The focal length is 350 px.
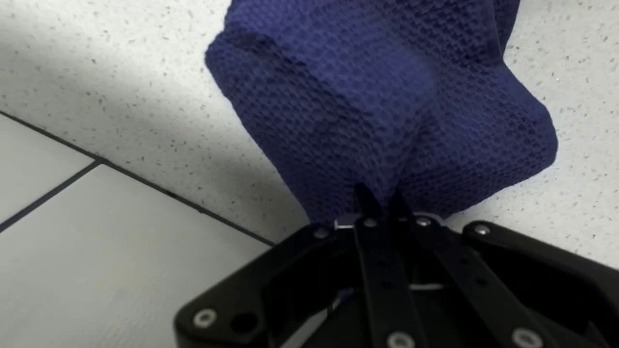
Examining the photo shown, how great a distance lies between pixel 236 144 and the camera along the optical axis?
25.3 centimetres

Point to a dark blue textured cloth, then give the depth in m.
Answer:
(338,96), 0.140 m

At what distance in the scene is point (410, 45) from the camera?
164 mm

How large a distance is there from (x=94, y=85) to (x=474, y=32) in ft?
0.774

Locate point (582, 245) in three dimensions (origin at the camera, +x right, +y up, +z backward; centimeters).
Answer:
(20.9, -5.8, -27.3)

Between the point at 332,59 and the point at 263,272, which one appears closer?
the point at 263,272

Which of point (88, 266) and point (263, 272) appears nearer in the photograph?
point (263, 272)

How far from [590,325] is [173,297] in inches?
7.60

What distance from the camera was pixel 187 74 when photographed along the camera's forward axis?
23.4 centimetres

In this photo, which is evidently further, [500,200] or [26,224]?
[500,200]

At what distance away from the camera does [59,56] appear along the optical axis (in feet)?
0.765

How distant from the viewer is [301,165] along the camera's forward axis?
161mm

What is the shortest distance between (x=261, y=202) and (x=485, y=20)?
0.187m

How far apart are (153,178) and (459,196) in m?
0.216

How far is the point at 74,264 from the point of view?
19.0cm

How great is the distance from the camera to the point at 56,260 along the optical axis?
7.35 inches

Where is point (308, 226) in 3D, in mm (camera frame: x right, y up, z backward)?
(-1, -20, -124)

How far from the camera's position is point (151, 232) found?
0.769 feet
